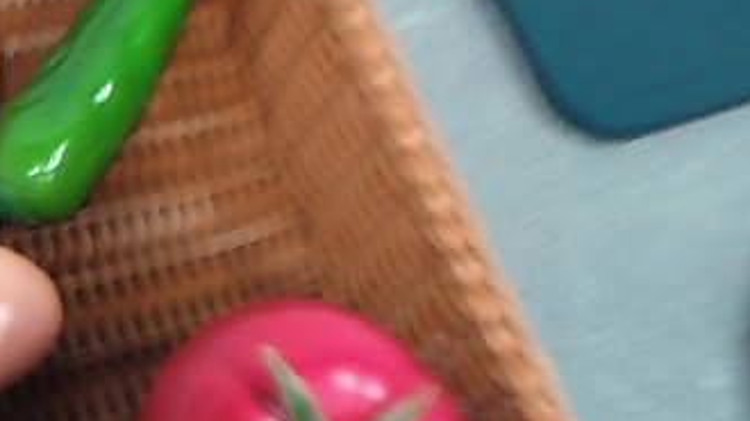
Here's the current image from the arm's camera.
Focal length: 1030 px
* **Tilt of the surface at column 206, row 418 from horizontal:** 24°
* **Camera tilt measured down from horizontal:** 61°
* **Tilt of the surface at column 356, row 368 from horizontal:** 15°
